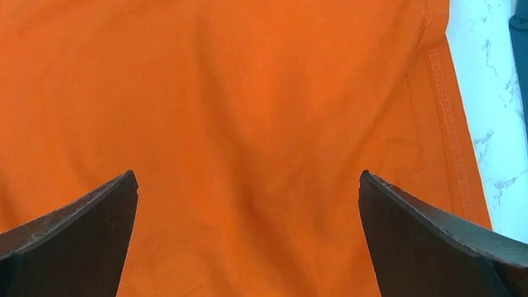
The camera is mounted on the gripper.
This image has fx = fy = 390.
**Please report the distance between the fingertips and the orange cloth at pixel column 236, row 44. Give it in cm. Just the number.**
16.7

